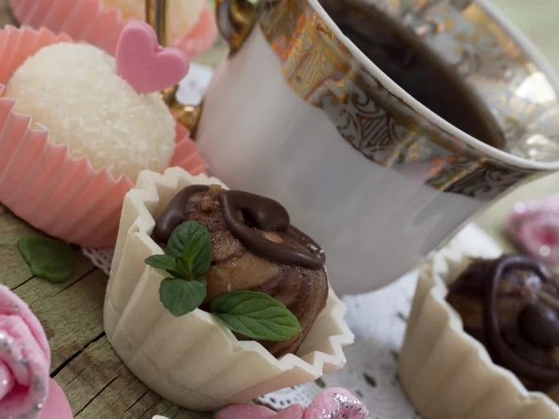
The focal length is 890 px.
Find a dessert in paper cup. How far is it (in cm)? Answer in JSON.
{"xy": [230, 289], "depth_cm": 14.7}
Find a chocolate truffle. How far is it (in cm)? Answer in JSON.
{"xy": [253, 252], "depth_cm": 15.0}
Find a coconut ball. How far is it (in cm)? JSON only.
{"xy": [93, 110], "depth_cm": 16.2}
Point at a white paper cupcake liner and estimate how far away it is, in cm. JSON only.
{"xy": [196, 335], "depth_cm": 14.4}
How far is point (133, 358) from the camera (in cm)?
15.6
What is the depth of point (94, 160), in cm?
16.3
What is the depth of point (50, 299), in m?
0.158
